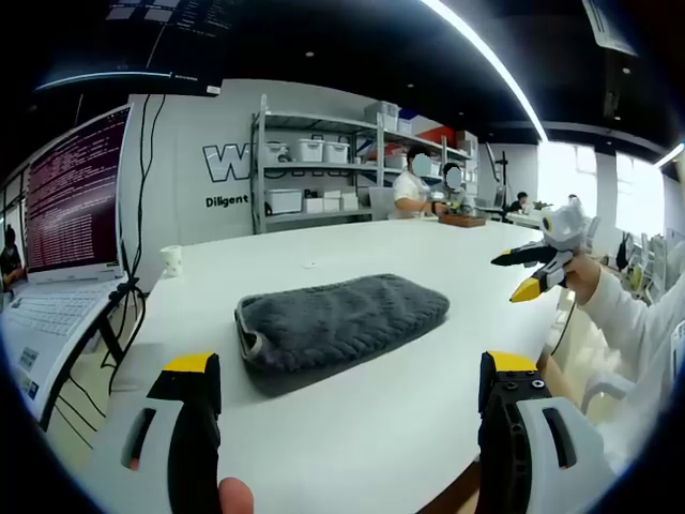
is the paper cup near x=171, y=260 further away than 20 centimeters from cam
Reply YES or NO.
YES
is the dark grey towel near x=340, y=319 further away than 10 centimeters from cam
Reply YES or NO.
YES
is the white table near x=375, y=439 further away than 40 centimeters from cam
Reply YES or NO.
NO
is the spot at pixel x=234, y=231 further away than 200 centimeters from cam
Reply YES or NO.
YES
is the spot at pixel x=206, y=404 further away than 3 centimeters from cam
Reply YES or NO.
YES
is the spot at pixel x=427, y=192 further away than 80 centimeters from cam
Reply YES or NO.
YES
